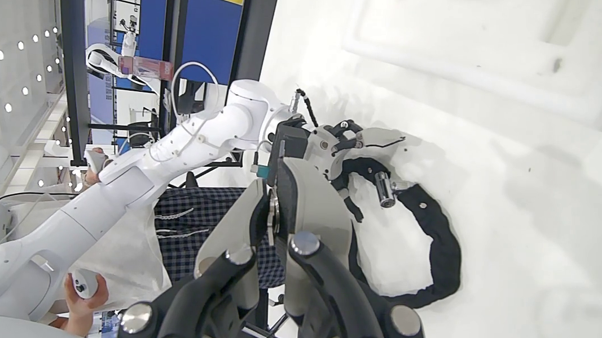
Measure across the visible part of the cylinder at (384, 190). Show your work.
Real size ≈ 5.1 cm
Edges: (379, 171), (389, 208)
Apparent size = √((389 − 379)² + (208 − 171)²) = 38 px
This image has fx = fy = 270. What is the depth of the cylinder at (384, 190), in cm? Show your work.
Distance = focal length × real size / apparent size = 270 × 5.1 / 38 = 36.2 cm
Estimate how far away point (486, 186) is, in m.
0.27
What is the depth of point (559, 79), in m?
0.19
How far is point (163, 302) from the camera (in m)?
0.07
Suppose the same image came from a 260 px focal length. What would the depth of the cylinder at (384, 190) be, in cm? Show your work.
Distance = focal length × real size / apparent size = 260 × 5.1 / 38 = 34.9 cm
